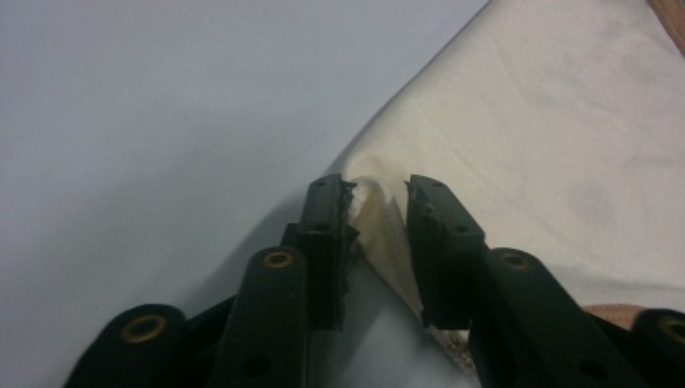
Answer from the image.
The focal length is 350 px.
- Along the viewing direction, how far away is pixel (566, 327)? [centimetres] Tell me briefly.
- It's about 5 cm away.
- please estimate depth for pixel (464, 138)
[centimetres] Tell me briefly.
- 14 cm, roughly.
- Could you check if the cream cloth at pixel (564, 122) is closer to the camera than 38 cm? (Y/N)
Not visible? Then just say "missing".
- Y
